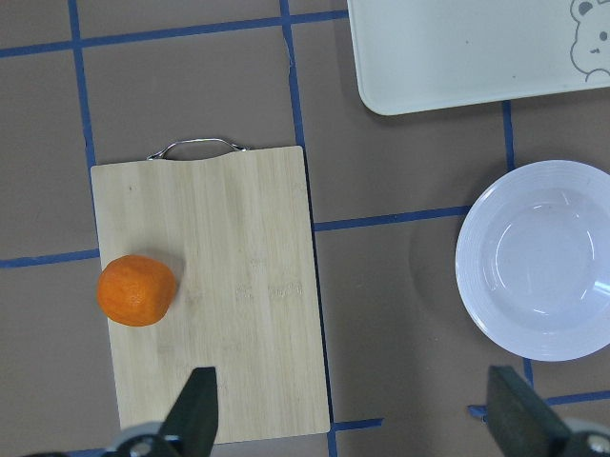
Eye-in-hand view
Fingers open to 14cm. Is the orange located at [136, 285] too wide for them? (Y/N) N.
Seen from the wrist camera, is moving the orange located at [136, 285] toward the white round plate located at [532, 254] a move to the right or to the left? right
